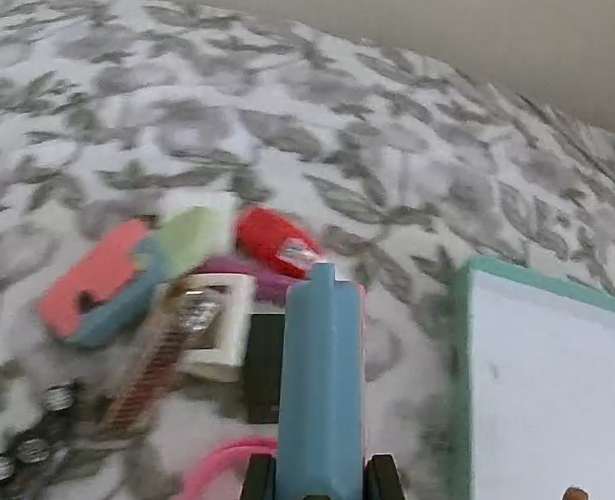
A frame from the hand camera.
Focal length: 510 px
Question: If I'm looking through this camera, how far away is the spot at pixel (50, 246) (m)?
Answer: Looking through the camera, the spot at pixel (50, 246) is about 0.282 m away.

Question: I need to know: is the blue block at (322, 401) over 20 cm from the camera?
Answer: no

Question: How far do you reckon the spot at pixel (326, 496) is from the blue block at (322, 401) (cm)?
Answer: Taking depth into account, the spot at pixel (326, 496) and the blue block at (322, 401) are 2.2 cm apart.

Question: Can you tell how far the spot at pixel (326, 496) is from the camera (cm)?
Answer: The spot at pixel (326, 496) is at a depth of 10.1 cm.

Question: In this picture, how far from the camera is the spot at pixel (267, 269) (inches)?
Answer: The spot at pixel (267, 269) appears at a camera distance of 11.9 in.

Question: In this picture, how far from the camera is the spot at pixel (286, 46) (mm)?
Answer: The z-distance from the camera to the spot at pixel (286, 46) is 451 mm.

